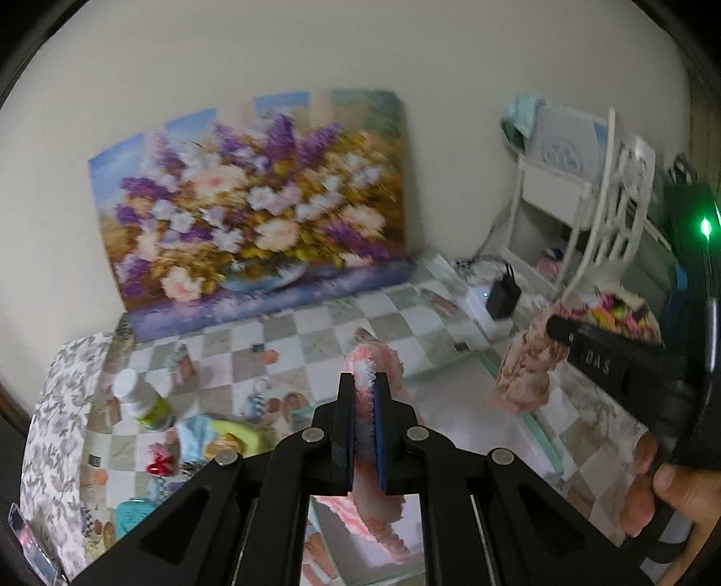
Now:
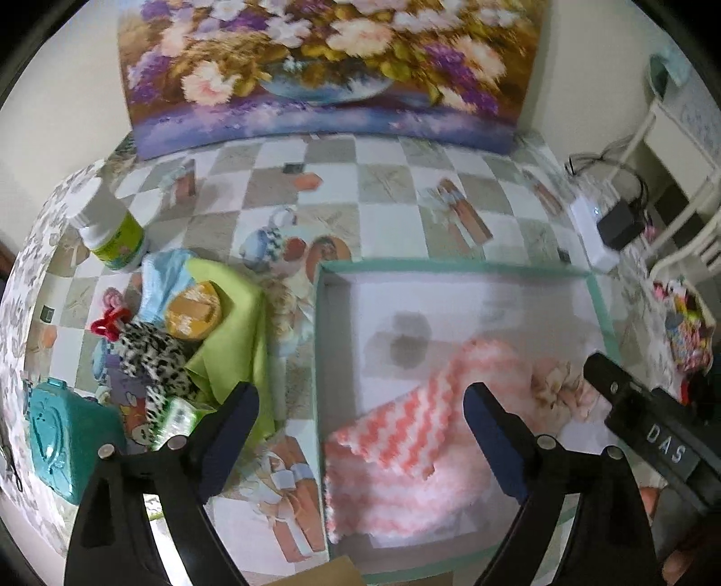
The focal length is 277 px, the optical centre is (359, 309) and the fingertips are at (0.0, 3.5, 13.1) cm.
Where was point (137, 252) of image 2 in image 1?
[168, 417]
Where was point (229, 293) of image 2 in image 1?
[241, 438]
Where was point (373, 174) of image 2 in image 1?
[310, 341]
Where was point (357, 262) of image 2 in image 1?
[313, 405]
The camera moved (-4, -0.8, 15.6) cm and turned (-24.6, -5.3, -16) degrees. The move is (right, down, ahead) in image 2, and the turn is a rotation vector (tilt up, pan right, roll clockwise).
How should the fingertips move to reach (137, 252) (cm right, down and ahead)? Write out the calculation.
Match in image 1: (168, 417)
Lens distortion: too large to triangulate
Estimated depth ≈ 21.8 cm
Right of the camera ≈ -23.4 cm
Down from the camera ≈ -6.1 cm
From the fingertips = (right, down, depth) − fingertips = (-23.4, -6.1, 21.8) − (0.0, 3.5, 13.1) = (-23.4, -9.6, 8.7) cm
Is that point where the fingertips would close? no
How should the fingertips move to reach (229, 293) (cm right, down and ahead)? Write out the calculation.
Match in image 1: (241, 438)
Lens distortion: too large to triangulate
Estimated depth ≈ 20.2 cm
Right of the camera ≈ -10.3 cm
Down from the camera ≈ -1.3 cm
From the fingertips = (right, down, depth) − fingertips = (-10.3, -1.3, 20.2) − (0.0, 3.5, 13.1) = (-10.3, -4.8, 7.1) cm
Is that point where the fingertips would close? no
